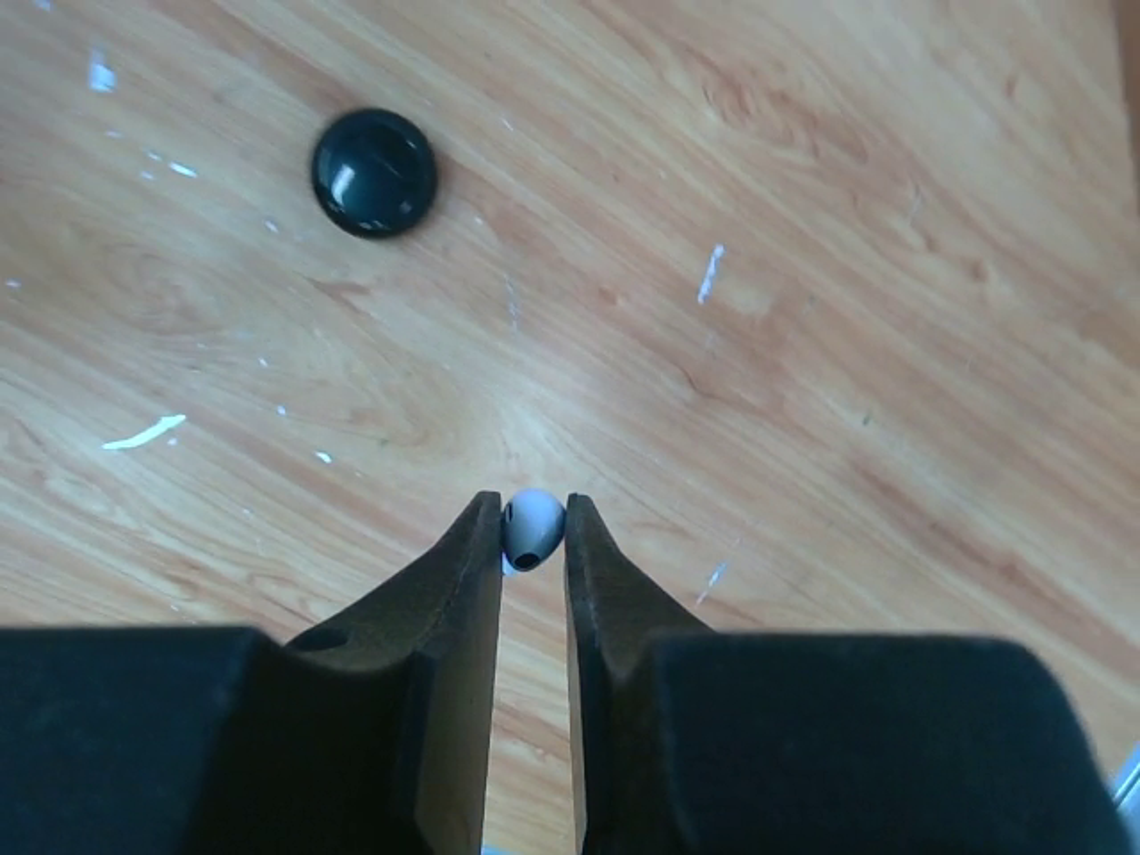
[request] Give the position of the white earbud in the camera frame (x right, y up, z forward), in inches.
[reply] (-0.3, -0.8, 5.6)
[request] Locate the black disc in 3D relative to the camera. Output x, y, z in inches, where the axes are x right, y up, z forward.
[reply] (-2.8, 3.9, 10.3)
